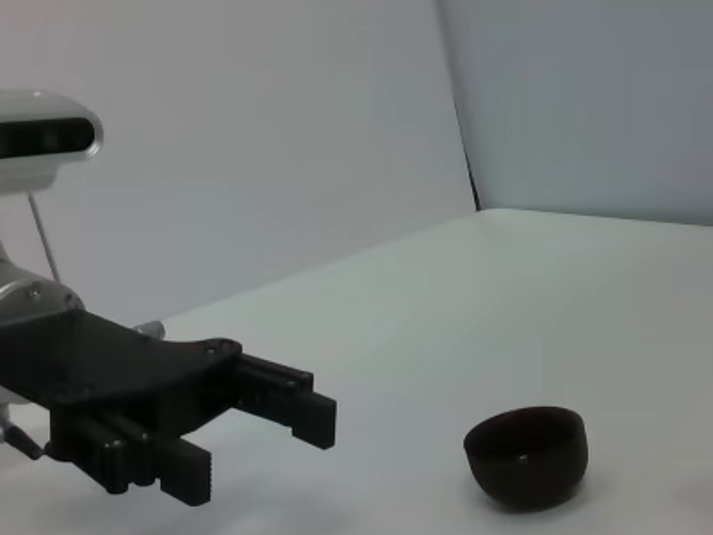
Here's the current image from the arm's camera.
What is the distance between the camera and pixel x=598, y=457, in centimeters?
It's about 47.8 centimeters away.
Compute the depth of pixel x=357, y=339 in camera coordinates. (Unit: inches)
That's 28.8 inches.
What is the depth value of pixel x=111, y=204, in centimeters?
88.5 centimeters, roughly.
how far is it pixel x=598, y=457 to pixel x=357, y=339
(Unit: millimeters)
Somewhere around 278 millimeters.
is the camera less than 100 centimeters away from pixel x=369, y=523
Yes
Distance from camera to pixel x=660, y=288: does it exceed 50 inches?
No
